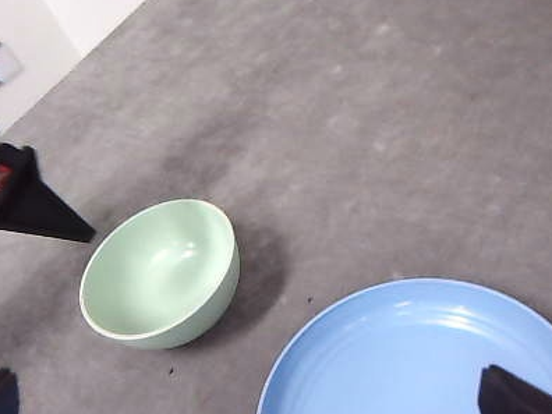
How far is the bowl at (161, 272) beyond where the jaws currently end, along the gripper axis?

About 407 mm.

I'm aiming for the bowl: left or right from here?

Left.

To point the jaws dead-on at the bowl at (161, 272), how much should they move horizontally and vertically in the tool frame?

78 mm to the left / 161 mm down.

